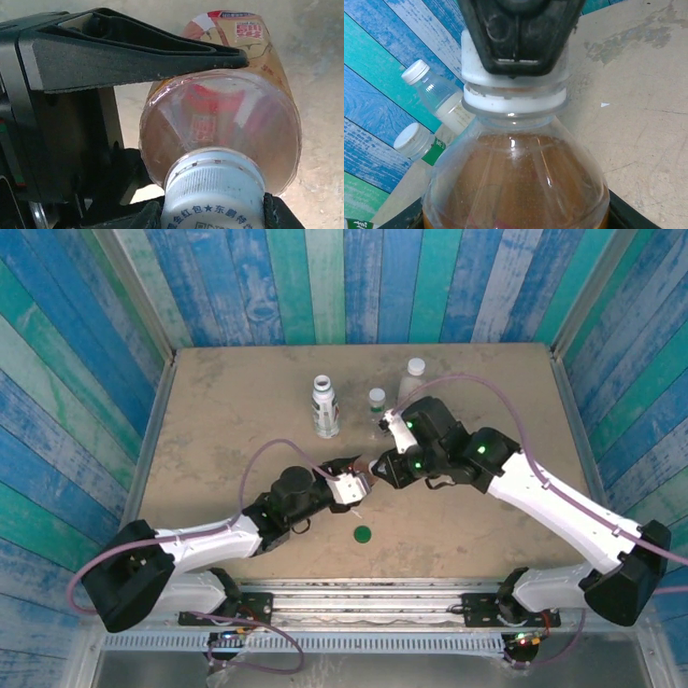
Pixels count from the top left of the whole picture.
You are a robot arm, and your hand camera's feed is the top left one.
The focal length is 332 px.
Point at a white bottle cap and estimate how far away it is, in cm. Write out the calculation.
Location: (214, 228)
Endpoints: (162, 212), (262, 212)
Span in the image = 262 - 162 = 100 px
Physical span ~ 2.6 cm
Depth = focal length * physical span / span in the image = 332 * 2.6 / 100 = 8.6 cm
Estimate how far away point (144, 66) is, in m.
0.120
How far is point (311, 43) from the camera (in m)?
0.312
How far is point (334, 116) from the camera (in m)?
0.295
